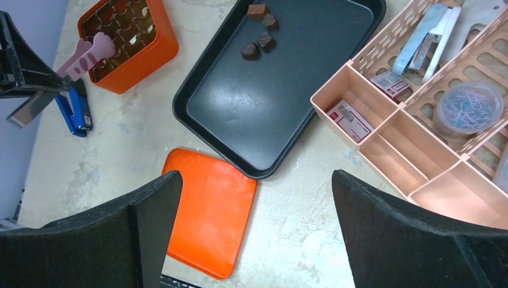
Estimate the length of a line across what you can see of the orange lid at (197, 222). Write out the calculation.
Physical size ~ 18.9 cm
Opposite edges: (186, 263), (215, 158)
Size in the image = sqrt((215 - 186)**2 + (263 - 158)**2) = 109 px
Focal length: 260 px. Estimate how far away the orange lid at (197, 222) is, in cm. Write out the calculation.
Depth = focal length * physical size / size in the image = 260 * 18.9 / 109 = 45.1 cm
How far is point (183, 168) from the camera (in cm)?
48.0
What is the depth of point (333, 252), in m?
0.37
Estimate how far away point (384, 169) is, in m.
0.36
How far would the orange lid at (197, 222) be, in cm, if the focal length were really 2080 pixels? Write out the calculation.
Depth = focal length * physical size / size in the image = 2080 * 18.9 / 109 = 360.7 cm
